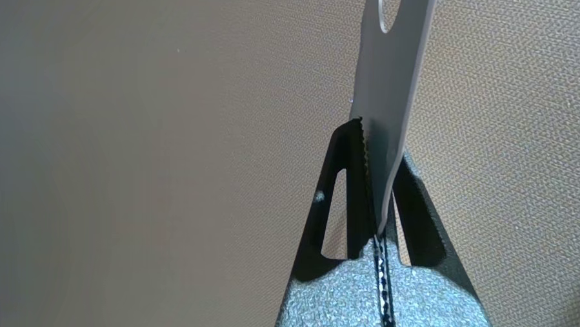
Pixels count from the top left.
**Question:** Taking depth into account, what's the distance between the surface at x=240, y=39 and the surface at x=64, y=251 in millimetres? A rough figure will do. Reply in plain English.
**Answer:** About 382 millimetres.

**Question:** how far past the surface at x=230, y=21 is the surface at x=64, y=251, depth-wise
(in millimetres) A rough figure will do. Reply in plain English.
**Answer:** It's 261 millimetres farther away.

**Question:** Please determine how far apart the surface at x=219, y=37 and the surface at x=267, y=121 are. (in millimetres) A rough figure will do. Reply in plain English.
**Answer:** Roughly 59 millimetres.

